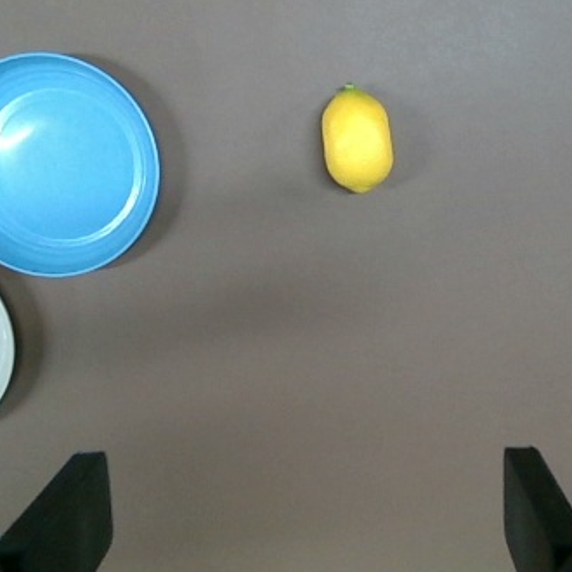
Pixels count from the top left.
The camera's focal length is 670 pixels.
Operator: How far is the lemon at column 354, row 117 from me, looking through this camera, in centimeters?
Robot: Maybe 55.5 centimeters.
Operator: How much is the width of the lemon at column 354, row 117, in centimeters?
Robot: About 5.7 centimeters.
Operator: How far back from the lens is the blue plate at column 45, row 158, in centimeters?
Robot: Looks like 60.5 centimeters.
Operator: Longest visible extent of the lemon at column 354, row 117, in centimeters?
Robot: It's about 9.3 centimeters long.
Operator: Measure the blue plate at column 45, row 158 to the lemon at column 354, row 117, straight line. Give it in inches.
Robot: roughly 11.2 inches
